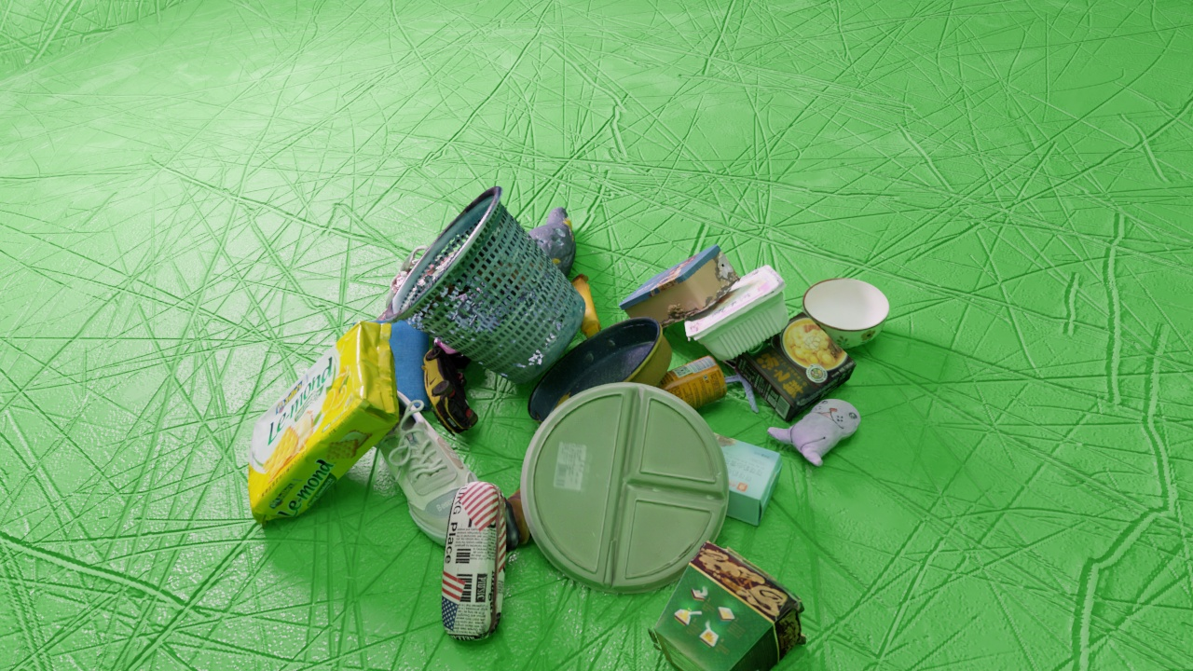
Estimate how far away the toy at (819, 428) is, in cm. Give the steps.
Opposite edges: (797, 451), (848, 402)
Actual size ≈ 8.6 cm
Apparent size = √((848 - 797)² + (451 - 402)²) = 71 px
Focal length ≈ 860 px
Depth = focal length × actual size / apparent size = 860 × 8.6 / 71 = 104.2 cm
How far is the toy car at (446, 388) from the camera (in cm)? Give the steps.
Opposite edges: (438, 342), (452, 433)
Actual size ≈ 11.9 cm
Apparent size = √((452 - 438)² + (433 - 342)²) = 92 px
Depth = focal length × actual size / apparent size = 860 × 11.9 / 92 = 111.2 cm
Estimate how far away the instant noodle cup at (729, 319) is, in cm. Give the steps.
Opposite edges: (689, 340), (775, 271)
Actual size ≈ 14.4 cm
Apparent size = √((775 - 689)² + (340 - 271)²) = 110 px
Depth = focal length × actual size / apparent size = 860 × 14.4 / 110 = 112.6 cm
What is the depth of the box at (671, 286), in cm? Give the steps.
Opposite edges: (629, 317), (730, 264)
Actual size ≈ 15.8 cm
Apparent size = √((730 - 629)² + (317 - 264)²) = 114 px
Depth = focal length × actual size / apparent size = 860 × 15.8 / 114 = 119.2 cm
